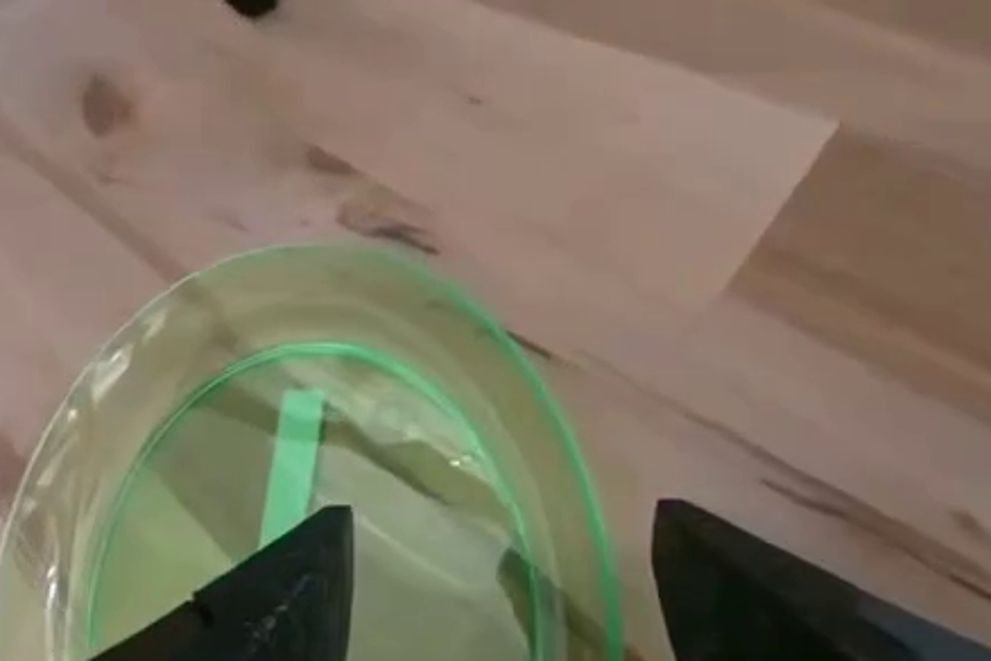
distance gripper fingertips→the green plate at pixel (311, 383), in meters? Distance is 0.071 m.
